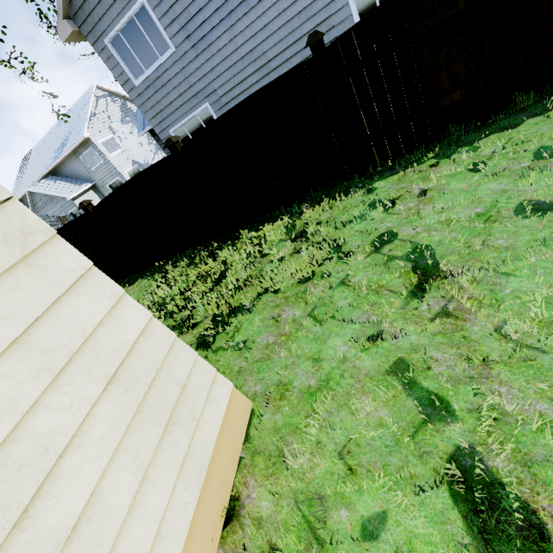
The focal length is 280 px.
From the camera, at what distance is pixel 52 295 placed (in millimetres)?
1475

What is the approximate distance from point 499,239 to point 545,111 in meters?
2.56

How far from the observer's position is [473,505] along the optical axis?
4.83 ft

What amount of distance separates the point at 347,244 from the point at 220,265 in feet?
8.75

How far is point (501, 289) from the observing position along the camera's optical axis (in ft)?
7.32

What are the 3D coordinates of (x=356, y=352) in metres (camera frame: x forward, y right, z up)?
(2.49, 0.72, -0.69)

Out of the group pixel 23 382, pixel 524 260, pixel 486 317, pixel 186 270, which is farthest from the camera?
pixel 186 270

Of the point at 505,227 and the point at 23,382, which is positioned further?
the point at 505,227

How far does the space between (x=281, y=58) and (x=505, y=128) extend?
7.14 m

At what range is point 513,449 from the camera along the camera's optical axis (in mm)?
1544

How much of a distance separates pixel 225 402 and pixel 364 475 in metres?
1.16

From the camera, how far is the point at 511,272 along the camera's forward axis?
229cm

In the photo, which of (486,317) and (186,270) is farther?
(186,270)

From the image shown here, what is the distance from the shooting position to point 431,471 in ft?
5.43

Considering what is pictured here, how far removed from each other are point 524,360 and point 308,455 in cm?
158

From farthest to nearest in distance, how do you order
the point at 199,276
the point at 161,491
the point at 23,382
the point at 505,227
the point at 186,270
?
1. the point at 186,270
2. the point at 199,276
3. the point at 505,227
4. the point at 161,491
5. the point at 23,382

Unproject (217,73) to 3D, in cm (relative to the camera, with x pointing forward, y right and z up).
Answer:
(895, -191, 658)

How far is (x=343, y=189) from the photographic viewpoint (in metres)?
5.08

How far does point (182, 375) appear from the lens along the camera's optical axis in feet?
6.72

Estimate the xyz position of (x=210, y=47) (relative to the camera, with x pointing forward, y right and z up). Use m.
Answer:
(8.55, -2.04, 7.06)

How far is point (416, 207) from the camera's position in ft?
11.7

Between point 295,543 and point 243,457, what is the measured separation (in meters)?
0.72

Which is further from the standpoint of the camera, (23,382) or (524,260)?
(524,260)
